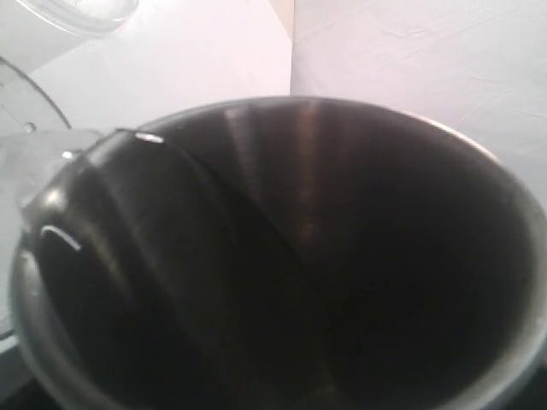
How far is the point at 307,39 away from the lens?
38.98 inches

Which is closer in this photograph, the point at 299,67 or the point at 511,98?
the point at 511,98

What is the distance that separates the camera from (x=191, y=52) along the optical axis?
541mm

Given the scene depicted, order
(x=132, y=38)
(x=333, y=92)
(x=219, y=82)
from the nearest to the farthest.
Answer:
(x=132, y=38) < (x=219, y=82) < (x=333, y=92)

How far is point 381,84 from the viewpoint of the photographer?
78.8cm

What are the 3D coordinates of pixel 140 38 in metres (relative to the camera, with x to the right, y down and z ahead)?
(-0.150, -0.162, 0.448)

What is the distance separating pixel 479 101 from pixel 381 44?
26.6 cm

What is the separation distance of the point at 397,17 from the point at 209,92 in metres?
0.505

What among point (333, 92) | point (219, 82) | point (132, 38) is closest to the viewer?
point (132, 38)

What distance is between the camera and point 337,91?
0.840 metres

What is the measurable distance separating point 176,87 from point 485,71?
1.630 ft

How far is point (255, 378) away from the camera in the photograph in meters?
0.065

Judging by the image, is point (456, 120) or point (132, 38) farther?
point (456, 120)

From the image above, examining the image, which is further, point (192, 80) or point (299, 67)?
point (299, 67)

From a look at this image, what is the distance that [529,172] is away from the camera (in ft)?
1.832

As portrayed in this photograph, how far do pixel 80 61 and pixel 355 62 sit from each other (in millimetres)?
616

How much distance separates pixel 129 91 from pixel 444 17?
640 millimetres

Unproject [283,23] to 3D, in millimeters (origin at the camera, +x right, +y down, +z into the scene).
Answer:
(6, -392, 990)

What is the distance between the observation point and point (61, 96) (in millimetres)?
330

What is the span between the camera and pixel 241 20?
746mm

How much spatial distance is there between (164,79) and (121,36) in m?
0.066

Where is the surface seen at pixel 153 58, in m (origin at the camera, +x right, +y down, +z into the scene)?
(-0.140, -0.144, 0.459)

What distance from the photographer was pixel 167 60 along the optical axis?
483 millimetres
